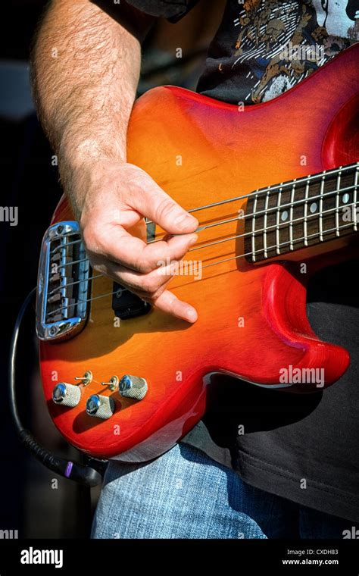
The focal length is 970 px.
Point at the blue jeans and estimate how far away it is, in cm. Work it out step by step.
Location: (198, 504)
Opposite edges: (103, 493), (348, 522)
Apparent size = √((348 - 103)² + (522 - 493)²) = 247 px
Physical size ≈ 25.8 cm
Depth = focal length × physical size / apparent size = 970 × 25.8 / 247 = 101.3 cm
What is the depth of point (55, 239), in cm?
108.0
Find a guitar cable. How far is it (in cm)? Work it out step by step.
Location: (28, 438)
Opposite edges: (19, 311), (82, 485)
Apparent size = √((82 - 19)² + (485 - 311)²) = 185 px
Physical size ≈ 21.3 cm
Depth = focal length × physical size / apparent size = 970 × 21.3 / 185 = 111.7 cm
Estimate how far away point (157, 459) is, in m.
1.036
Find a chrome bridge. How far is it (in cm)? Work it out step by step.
Location: (62, 283)
Opposite edges: (57, 339), (65, 222)
Apparent size = √((65 - 57)² + (339 - 222)²) = 117 px
Physical size ≈ 12.8 cm
Depth = focal length × physical size / apparent size = 970 × 12.8 / 117 = 106.1 cm
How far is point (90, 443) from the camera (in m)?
1.009
